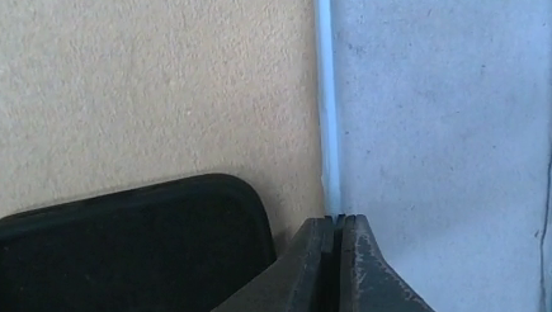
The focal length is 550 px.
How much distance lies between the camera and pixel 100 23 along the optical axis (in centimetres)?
14.2

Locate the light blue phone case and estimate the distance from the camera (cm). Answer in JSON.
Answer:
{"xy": [449, 105], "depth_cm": 15.4}

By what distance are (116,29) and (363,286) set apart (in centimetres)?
9.1

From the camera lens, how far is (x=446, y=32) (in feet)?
0.489

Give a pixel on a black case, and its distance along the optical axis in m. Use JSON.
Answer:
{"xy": [114, 251], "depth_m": 0.153}

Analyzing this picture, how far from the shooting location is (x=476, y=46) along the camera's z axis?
0.151 metres

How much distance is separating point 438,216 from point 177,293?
7.9cm

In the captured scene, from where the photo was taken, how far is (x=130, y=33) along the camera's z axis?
143 millimetres

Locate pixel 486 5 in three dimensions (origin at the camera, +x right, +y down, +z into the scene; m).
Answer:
(0.060, -0.043, 0.148)

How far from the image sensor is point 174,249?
154 mm

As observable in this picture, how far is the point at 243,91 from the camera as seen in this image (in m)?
0.150

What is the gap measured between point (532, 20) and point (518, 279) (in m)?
0.085

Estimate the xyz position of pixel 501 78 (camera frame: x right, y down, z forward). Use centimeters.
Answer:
(6.7, -2.3, 15.4)

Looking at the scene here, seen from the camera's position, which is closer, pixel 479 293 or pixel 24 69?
pixel 24 69

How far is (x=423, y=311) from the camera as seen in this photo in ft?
0.265

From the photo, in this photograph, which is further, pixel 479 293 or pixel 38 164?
pixel 479 293

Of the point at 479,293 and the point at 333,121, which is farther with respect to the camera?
the point at 479,293

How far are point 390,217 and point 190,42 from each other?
75 mm

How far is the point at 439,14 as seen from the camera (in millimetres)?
147
